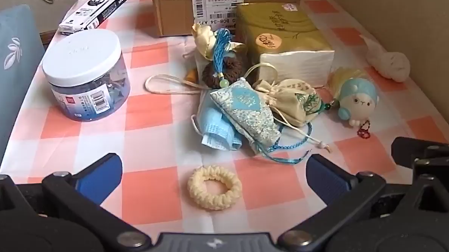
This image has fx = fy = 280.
Operator: In standard image pixel coordinates, would the check x(the white-lidded jar) > x(the brown scrunchie at pixel <233, 66>) pass?
Robot: No.
Operator: Looking from the camera, should the label 'the white-lidded jar is on the left of the brown scrunchie at pixel <233, 66>' be rejected?
Robot: No.
Operator: In a coordinate system for this image where y increases upward, would the white-lidded jar get a higher y value than the cream scrunchie at pixel <210, 201>?
Robot: Yes.
Operator: If this photo were converted to a disparity image with closer points shown lighter, which would be darker, the brown scrunchie at pixel <233, 66> or the cream scrunchie at pixel <210, 201>?
Robot: The brown scrunchie.
